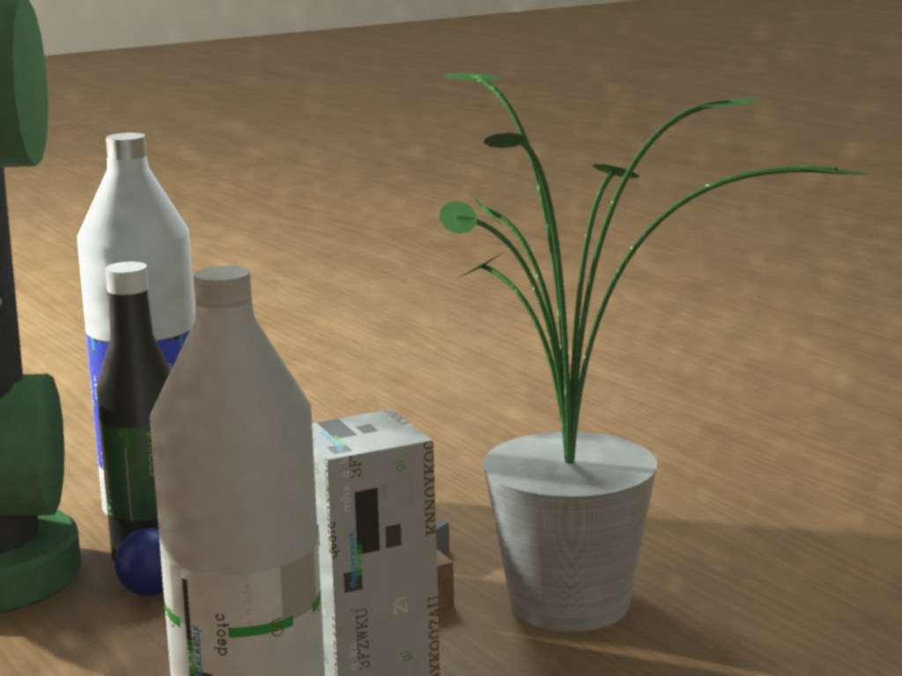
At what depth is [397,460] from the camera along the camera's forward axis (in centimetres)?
95.5

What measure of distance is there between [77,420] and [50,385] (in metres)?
0.361

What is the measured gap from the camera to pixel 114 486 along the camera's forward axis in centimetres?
122.3

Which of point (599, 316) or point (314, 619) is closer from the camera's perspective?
point (314, 619)

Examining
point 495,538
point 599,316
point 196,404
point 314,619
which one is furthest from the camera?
point 495,538

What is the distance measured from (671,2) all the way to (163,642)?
4.373 metres

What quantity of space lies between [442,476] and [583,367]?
12.98 inches

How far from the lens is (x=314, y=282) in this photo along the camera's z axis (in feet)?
6.641

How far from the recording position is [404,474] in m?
0.960

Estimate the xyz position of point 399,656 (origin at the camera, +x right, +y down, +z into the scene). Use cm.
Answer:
(-3.2, 19.6, 99.2)

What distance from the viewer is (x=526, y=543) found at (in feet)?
3.623

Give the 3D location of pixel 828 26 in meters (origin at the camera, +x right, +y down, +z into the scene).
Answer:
(1.044, -0.861, 4.469)

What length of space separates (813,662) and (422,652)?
0.271 meters

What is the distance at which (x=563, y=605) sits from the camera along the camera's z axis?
3.658ft

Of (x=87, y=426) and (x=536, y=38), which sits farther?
(x=536, y=38)

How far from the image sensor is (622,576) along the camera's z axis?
3.676ft

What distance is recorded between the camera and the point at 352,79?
3.703m
